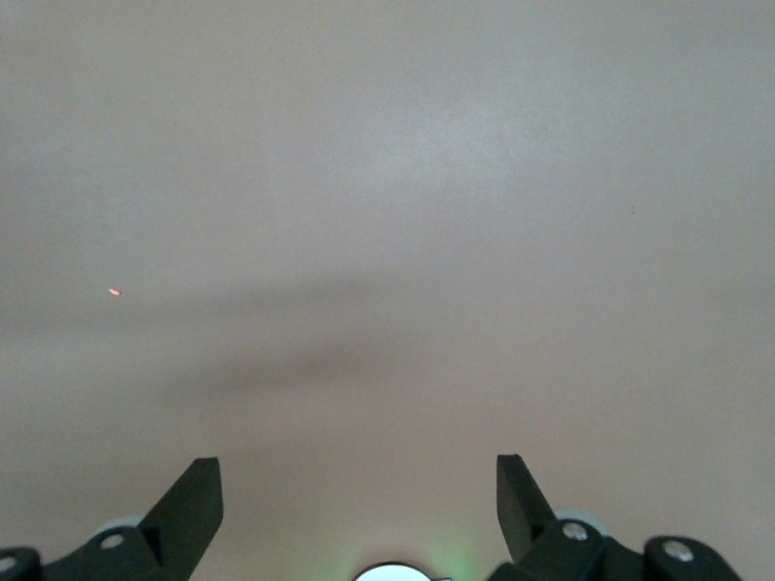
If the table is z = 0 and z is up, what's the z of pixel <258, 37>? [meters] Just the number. 0.000
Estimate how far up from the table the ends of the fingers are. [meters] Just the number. 0.475
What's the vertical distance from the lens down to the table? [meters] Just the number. 0.625
